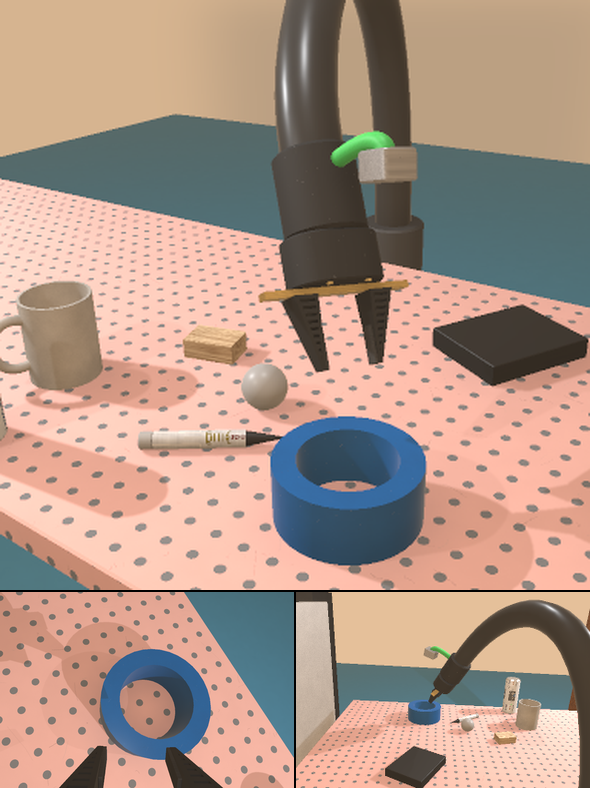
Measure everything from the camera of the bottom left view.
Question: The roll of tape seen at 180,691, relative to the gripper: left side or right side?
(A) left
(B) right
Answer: B

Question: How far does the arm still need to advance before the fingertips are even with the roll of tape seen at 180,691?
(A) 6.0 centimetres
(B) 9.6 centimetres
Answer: B

